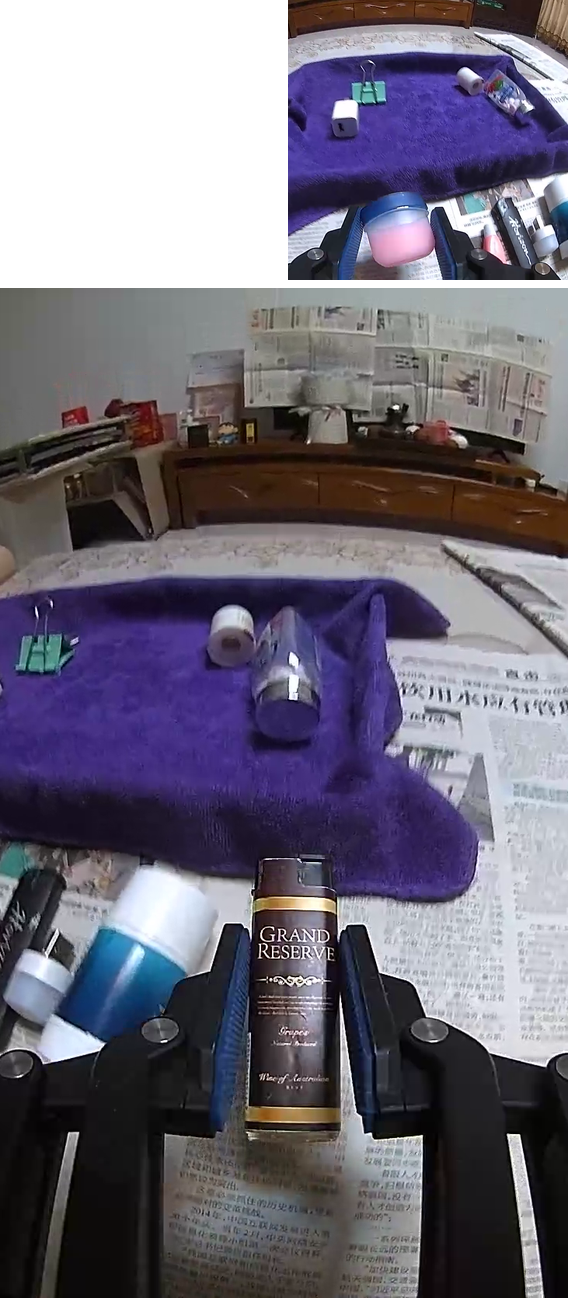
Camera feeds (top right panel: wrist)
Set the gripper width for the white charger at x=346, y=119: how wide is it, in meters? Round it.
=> 0.03 meters
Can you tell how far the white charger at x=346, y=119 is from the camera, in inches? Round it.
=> 8 inches
